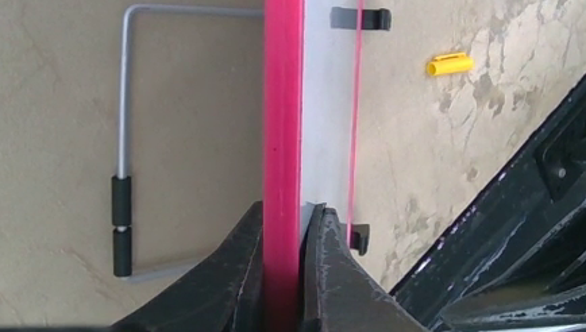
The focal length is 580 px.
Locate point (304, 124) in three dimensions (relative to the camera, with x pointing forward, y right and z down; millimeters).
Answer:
(107, 2, -8)

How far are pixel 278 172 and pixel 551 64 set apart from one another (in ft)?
1.638

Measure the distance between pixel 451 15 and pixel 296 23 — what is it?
1.220 ft

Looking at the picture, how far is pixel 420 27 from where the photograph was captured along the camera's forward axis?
41.9 cm

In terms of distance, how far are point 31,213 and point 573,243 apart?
9.92 inches

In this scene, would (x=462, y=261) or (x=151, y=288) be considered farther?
(x=462, y=261)

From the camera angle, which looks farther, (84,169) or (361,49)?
(361,49)

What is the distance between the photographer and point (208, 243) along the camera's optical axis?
36.4 centimetres

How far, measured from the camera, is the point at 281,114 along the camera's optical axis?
0.325 feet

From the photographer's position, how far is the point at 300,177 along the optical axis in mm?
105

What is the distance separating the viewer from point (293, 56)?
9.6 centimetres

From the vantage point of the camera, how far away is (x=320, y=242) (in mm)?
115

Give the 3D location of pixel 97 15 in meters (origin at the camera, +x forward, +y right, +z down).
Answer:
(0.289, -0.097, -0.075)

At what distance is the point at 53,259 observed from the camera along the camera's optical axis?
0.313 meters

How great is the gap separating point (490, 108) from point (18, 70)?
0.370m

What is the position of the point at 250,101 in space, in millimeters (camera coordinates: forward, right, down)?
(353, -25, -39)

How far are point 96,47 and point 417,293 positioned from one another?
33.4 cm

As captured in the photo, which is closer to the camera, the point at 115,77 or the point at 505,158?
the point at 115,77

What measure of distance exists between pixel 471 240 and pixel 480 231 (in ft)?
0.040

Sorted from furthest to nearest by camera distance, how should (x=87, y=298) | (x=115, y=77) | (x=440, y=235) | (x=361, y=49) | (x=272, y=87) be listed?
(x=440, y=235), (x=361, y=49), (x=87, y=298), (x=115, y=77), (x=272, y=87)

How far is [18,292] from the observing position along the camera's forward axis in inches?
12.10

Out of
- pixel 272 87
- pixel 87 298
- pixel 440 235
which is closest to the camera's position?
pixel 272 87

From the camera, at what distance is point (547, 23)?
506 millimetres
